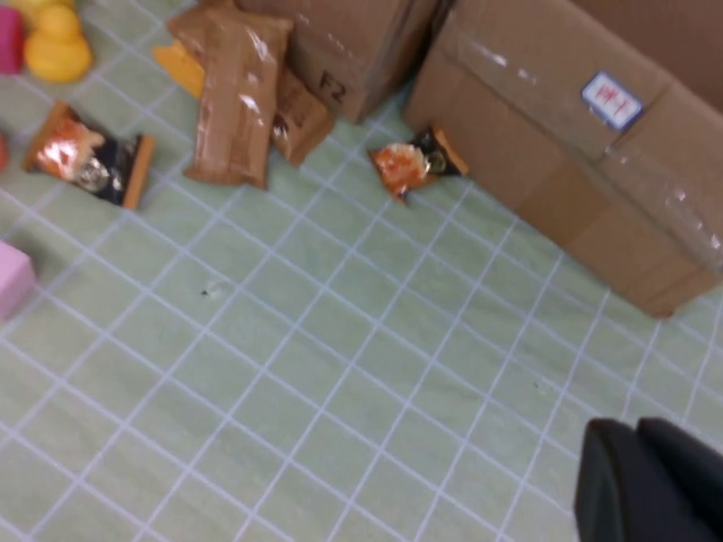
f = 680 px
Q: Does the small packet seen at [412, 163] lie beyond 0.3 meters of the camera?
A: yes
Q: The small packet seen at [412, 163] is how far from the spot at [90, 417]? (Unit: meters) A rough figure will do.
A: 0.31
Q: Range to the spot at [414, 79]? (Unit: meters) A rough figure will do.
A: 0.62
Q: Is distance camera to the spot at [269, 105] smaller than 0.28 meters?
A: no
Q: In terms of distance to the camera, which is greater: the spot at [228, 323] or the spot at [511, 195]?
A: spot at [511, 195]
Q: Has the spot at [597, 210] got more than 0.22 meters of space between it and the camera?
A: yes
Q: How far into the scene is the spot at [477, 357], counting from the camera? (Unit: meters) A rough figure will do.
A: 0.52
